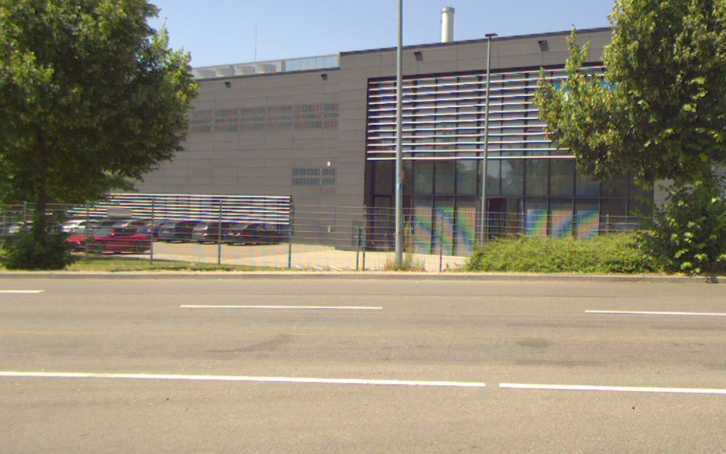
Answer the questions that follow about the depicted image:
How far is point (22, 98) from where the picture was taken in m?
16.2

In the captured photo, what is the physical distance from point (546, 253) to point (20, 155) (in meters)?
13.7

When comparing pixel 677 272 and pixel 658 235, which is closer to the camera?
pixel 677 272

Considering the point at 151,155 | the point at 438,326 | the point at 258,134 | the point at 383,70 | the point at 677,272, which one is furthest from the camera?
the point at 258,134

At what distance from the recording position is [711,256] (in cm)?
1312

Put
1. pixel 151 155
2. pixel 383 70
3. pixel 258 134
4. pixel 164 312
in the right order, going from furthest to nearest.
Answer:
pixel 258 134, pixel 383 70, pixel 151 155, pixel 164 312

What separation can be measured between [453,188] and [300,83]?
15.3 meters

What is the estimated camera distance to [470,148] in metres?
38.4

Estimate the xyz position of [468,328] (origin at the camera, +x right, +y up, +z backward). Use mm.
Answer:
(1281, -1173, -8226)

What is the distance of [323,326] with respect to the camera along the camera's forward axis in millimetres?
8288

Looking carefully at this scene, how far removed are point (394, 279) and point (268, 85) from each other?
130 ft

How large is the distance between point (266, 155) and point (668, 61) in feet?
129

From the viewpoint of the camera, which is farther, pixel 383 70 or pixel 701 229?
pixel 383 70

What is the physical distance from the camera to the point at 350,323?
873 cm

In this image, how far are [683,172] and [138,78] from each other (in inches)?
562

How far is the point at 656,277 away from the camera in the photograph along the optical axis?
1254 centimetres

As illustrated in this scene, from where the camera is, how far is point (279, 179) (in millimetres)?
49813

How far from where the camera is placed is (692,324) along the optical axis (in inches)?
320

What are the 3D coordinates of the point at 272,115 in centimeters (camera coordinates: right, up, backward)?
(-634, 767, -5001)

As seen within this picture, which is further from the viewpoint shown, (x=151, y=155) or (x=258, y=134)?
(x=258, y=134)

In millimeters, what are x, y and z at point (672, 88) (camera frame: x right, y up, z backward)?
(6244, 2681, -13304)

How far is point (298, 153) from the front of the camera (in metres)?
48.7

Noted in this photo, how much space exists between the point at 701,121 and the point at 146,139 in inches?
521
